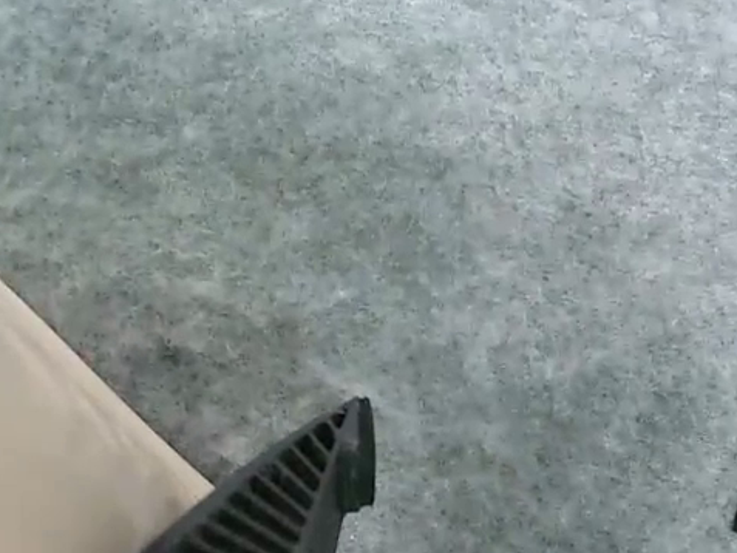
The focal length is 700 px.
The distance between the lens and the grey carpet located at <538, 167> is 208 millimetres.
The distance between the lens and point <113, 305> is 182 millimetres.
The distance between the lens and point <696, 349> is 189 millimetres.
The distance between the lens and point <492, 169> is 206 millimetres.
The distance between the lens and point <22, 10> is 216 millimetres.
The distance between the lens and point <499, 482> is 171 millimetres.
